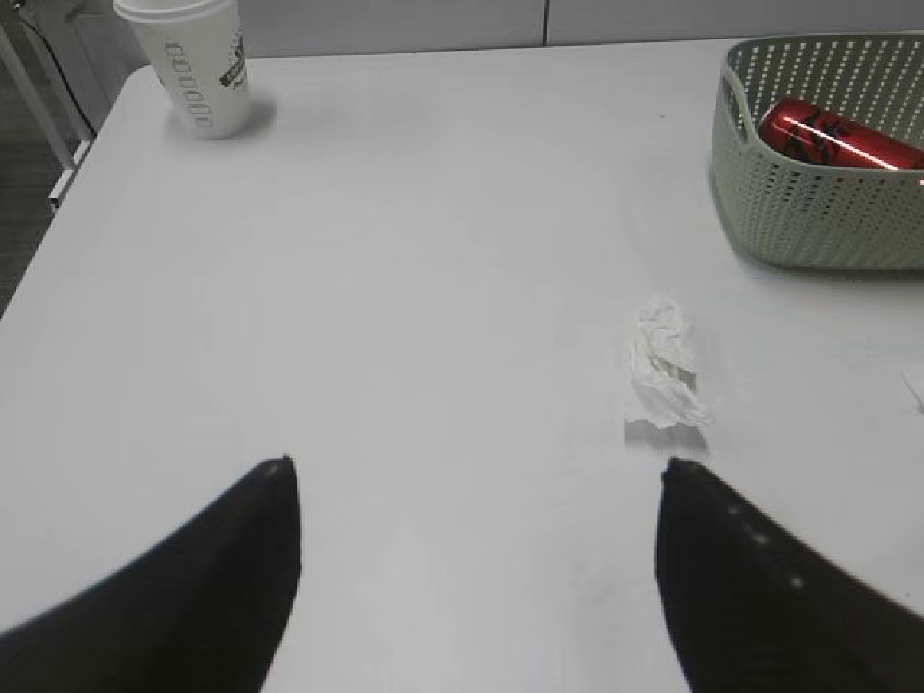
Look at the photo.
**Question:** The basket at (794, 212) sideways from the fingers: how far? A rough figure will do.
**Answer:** 21 centimeters right

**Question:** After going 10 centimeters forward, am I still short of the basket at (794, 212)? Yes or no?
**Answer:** yes

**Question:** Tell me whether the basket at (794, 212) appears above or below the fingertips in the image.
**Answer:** above

